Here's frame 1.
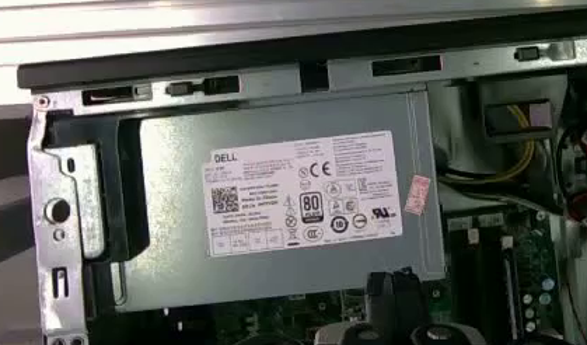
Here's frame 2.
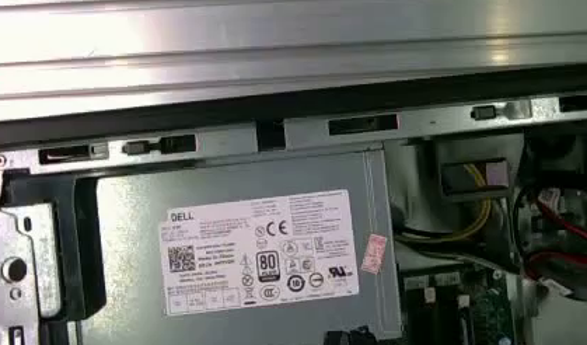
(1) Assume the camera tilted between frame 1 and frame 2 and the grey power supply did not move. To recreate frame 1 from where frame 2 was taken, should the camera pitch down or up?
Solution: down
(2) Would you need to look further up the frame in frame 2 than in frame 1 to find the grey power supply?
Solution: no
